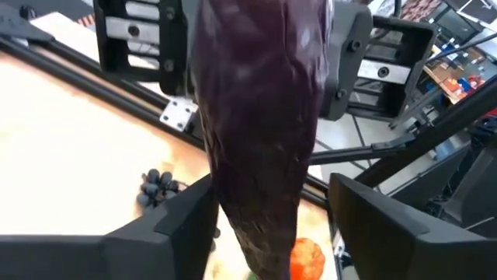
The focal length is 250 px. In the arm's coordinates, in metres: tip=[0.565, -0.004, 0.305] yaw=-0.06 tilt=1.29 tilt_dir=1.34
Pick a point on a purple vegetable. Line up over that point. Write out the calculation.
Purple vegetable: at (259, 46)
Going straight down, the gripper lands: below the picture
Gap right in the picture ~ -0.040 m
Gap up in the picture ~ -0.015 m (measured parallel to the ground, though from here the point appears above the landing spot)
Picture right, in the arm's axes = (cos(yaw), sin(yaw)) = (cos(-0.06), sin(-0.06)) = (0.998, -0.060)
Picture up, in the arm's axes = (-sin(yaw), cos(yaw)) = (0.060, 0.998)
Move = gap right * picture right + gap up * picture up = -0.040 * (0.998, -0.060) + (-0.015) * (0.060, 0.998) = (-0.041, -0.013) m
Goal = tip + move = (0.565, -0.004) + (-0.041, -0.013) = (0.524, -0.017) m
Length of the move = sqrt((-0.041)**2 + (-0.013)**2) = 0.043 m
Lined up before moving (within 0.02 m)? 0.043 >= 0.02, so no
